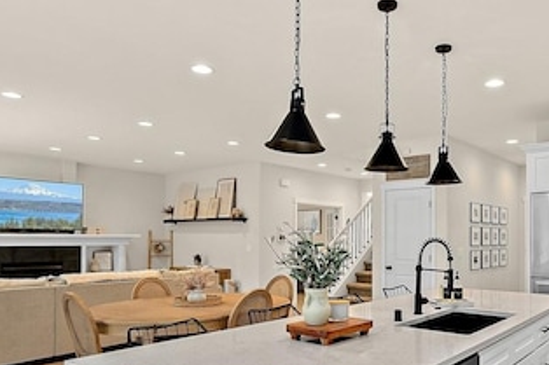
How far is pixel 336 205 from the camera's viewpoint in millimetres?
10582

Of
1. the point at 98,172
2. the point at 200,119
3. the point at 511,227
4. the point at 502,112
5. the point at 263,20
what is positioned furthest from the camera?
the point at 98,172

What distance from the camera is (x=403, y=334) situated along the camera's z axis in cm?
213

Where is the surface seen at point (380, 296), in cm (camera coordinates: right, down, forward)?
(158, 168, 679)

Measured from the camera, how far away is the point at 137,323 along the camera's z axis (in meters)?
3.55

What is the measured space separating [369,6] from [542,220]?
2.98m

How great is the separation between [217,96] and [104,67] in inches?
42.5

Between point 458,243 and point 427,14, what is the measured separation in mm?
4114

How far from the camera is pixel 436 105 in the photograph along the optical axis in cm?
482

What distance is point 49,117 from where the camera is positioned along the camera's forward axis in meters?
6.24

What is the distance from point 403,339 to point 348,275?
20.5ft

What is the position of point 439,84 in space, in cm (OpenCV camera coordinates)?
(148, -86, 418)

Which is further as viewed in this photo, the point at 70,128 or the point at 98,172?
the point at 98,172

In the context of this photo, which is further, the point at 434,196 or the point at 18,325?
the point at 434,196

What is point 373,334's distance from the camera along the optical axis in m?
2.16

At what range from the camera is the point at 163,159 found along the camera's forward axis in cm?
917

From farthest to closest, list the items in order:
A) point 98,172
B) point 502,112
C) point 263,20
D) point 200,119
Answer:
point 98,172 > point 200,119 > point 502,112 > point 263,20

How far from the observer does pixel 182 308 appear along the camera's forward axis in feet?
13.4

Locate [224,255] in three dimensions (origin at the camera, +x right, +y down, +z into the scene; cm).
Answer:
(-89, 146, 948)

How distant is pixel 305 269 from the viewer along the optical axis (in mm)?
2089

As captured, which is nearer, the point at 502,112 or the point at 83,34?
the point at 83,34

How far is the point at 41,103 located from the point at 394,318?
15.1ft

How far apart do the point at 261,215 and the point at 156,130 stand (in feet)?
9.52
